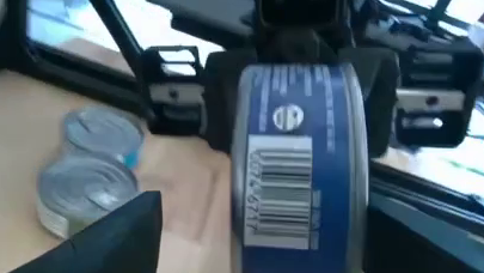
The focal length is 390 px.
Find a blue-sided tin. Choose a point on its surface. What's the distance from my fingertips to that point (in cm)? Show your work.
Where the fingertips would meet: pixel (263, 206), depth ≈ 10.9 cm
Blue-sided tin: pixel (298, 152), depth ≈ 9.3 cm
Ahead = object depth - fingertip depth = 9.3 - 10.9 = -1.6 cm
Right of the fingertips ≈ 0.7 cm
Down from the fingertips ≈ -1.6 cm
Straight-line distance = sqrt(ahead^2 + right^2 + down^2) = sqrt((-1.6)^2 + 0.7^2 + (-1.6)^2) = 2.4 cm
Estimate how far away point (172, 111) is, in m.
0.24
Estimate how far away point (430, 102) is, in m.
0.20
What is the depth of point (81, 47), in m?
0.59
